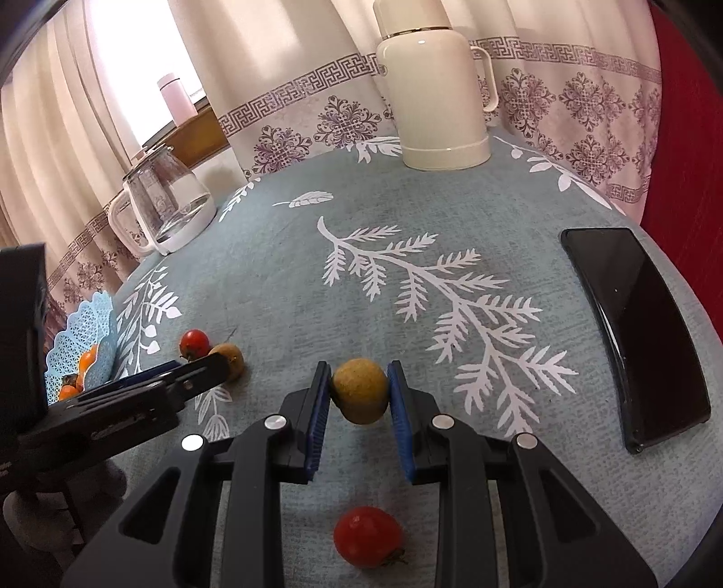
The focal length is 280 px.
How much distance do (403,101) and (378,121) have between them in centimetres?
23.1

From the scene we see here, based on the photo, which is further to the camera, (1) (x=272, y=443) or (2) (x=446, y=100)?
(2) (x=446, y=100)

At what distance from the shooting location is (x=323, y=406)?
0.308ft

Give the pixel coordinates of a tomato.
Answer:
(367, 542)

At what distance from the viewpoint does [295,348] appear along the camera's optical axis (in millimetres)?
181

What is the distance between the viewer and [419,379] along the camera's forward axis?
139 millimetres

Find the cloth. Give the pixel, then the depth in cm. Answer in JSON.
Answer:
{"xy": [452, 203], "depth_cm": 24.4}

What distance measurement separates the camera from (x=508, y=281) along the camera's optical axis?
163 mm

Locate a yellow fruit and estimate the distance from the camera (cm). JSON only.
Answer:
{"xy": [360, 390], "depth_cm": 10.6}

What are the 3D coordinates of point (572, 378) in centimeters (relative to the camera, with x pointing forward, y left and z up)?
(10.7, -10.9, -4.1)

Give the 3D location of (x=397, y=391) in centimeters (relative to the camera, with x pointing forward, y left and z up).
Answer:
(9.5, -1.4, -3.3)

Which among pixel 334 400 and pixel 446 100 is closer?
pixel 334 400

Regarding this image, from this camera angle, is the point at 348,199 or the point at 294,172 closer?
the point at 348,199

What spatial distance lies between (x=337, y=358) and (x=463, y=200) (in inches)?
7.43

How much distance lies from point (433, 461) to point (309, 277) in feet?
0.614

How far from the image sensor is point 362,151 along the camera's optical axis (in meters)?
0.423

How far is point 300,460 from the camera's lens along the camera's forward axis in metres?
0.064

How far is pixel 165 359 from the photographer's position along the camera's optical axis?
0.221m

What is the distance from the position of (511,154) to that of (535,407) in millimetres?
316

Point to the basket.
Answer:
(97, 334)

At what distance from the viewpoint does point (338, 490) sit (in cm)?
10.9
